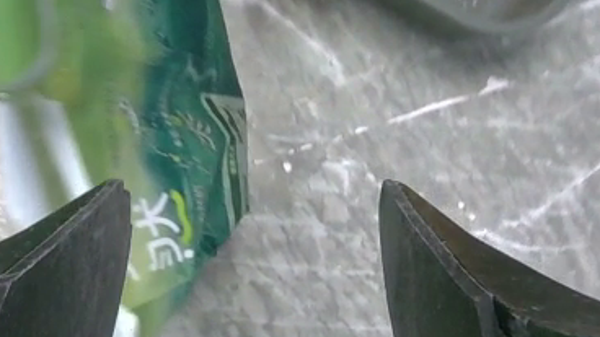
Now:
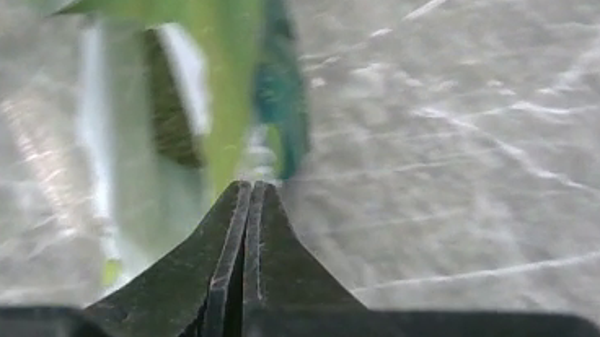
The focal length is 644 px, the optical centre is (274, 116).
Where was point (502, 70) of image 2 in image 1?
[471, 194]
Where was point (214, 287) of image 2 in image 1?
on the gripper
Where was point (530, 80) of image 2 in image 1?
[496, 209]
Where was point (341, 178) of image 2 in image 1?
[289, 270]
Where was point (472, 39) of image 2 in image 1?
[446, 156]
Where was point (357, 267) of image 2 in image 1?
out of view
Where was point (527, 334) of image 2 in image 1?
on the gripper
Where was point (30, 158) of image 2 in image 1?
out of view
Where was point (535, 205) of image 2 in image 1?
out of view
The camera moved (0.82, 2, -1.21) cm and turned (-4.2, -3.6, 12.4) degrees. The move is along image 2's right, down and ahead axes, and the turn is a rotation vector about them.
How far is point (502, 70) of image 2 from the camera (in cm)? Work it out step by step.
Same point in image 1: (471, 194)
Lens distortion: small
Without the rotation = (471, 194) rotated by (4.2, 3.6, -12.4) degrees = (522, 99)
Disparity in y = 99 - 70 = 29 px
Pixels from centre = 99 - 116 = -17 px
Depth = (focal length * move down - pixels from centre * move ahead) / disparity = (644 * 2 - (-17) * (-1.21)) / 29 = (1288 - 20.57) / 29 = 1267.43 / 29 = 43.7 cm
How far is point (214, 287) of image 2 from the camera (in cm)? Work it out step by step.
Same point in image 1: it moves with the camera, so can't triangulate
Estimated depth ≈ 8.5 cm
